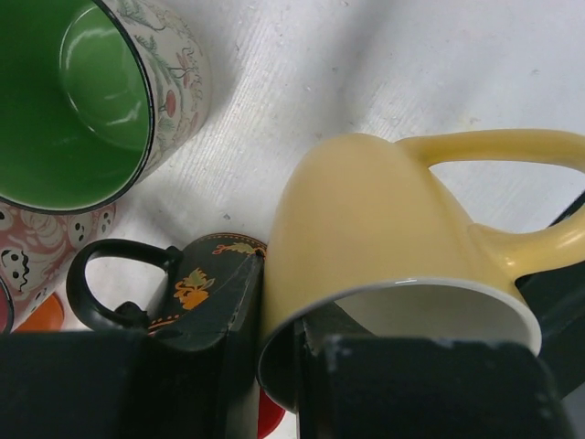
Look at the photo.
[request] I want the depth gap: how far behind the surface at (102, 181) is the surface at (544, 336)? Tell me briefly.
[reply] Estimated 6 inches.
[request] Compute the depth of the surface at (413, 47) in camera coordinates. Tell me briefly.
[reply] The surface at (413, 47) sits about 9 inches away.
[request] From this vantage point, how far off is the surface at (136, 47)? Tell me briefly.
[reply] 5 inches, roughly.
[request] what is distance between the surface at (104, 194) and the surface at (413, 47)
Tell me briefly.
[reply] Close to 8 inches.
